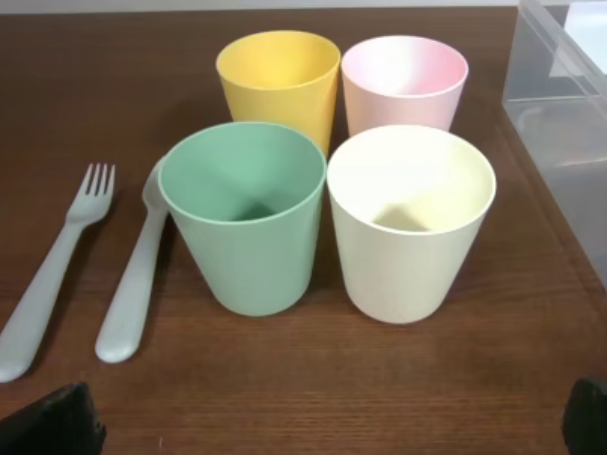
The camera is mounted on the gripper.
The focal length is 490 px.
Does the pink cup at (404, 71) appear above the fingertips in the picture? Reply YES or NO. YES
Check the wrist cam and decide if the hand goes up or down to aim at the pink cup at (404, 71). up
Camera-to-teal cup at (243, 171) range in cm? 27 centimeters
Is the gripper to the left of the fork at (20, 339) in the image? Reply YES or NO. NO
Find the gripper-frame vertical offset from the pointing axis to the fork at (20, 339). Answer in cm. down: 9 centimeters
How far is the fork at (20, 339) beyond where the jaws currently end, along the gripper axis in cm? 13 centimeters
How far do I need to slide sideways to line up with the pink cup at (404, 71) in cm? right: 4 centimeters
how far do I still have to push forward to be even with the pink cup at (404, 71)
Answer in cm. 27 centimeters
